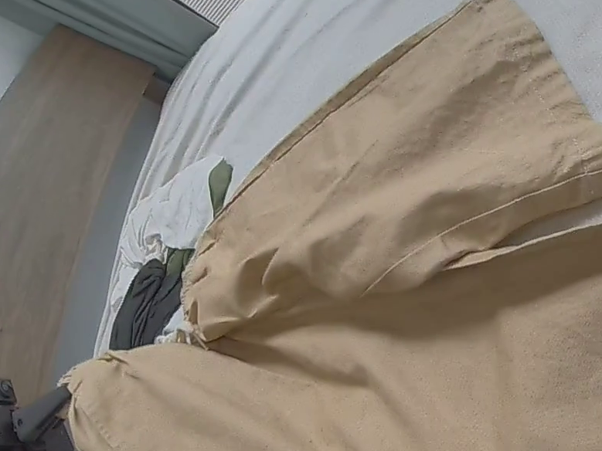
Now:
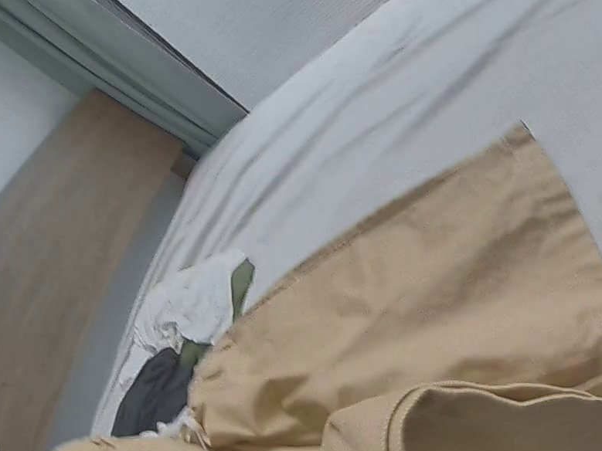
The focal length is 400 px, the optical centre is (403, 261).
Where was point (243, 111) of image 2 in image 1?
[213, 26]
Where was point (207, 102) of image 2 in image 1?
[175, 22]
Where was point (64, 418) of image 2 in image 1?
[64, 353]
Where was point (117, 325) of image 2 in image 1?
[106, 255]
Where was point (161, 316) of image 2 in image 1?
[145, 230]
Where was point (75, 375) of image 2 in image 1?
[71, 310]
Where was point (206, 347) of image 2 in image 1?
[191, 252]
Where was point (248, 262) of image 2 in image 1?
[225, 163]
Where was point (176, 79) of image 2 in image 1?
[141, 2]
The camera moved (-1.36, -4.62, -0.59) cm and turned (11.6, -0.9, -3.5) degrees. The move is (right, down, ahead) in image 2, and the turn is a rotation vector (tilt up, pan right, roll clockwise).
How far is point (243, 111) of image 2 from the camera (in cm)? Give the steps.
Match in image 1: (213, 26)
Lens distortion: too large to triangulate
Depth ≈ 128.0 cm
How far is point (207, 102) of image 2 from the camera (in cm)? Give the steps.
Match in image 1: (175, 22)
Lens distortion: too large to triangulate
Depth ≈ 122.6 cm
